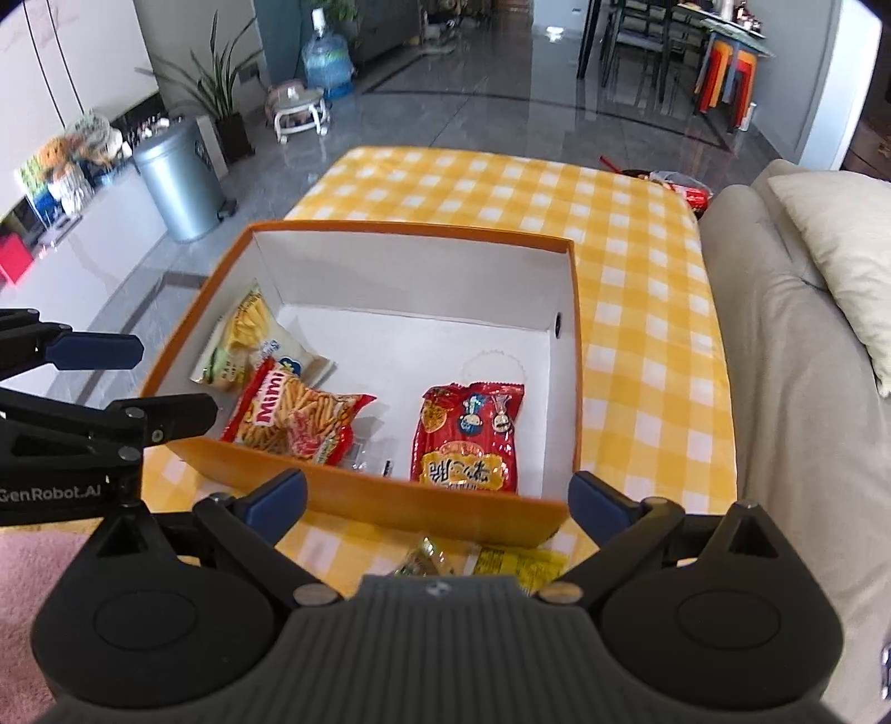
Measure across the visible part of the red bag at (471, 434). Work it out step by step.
Physical size ≈ 7.4 cm
Endpoints: (415, 431), (514, 438)
Size in the image = √((514 - 415)² + (438 - 431)²) = 99 px
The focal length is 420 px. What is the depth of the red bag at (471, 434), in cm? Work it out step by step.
Depth = focal length × physical size / size in the image = 420 × 7.4 / 99 = 31.4 cm
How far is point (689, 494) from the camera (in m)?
0.292
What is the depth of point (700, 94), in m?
1.699
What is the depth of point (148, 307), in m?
1.041
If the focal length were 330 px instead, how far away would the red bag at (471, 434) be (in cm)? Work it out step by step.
Depth = focal length × physical size / size in the image = 330 × 7.4 / 99 = 24.7 cm
